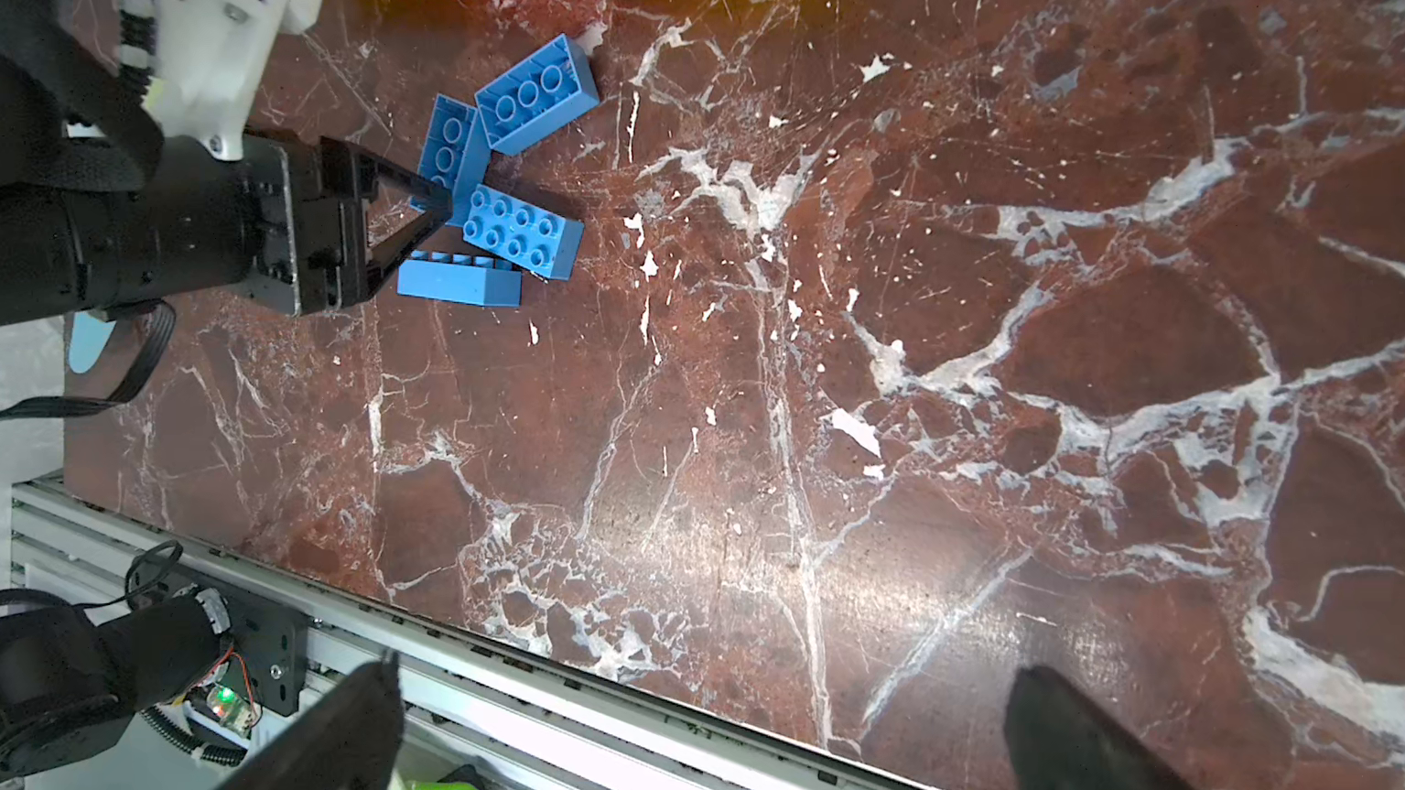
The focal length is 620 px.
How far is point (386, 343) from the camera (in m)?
0.410
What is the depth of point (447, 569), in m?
0.395
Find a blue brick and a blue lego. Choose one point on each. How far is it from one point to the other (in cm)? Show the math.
Blue brick: at (470, 279), depth ≈ 34.1 cm
Blue lego: at (544, 92), depth ≈ 33.6 cm
Offset across the image ≈ 10.3 cm
Depth offset = 34.1 - 33.6 = 0.5 cm
Distance = √(offset across the image² + depth offset²) = √(10.3² + 0.5²) = 10.3 cm
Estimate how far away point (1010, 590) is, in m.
0.272
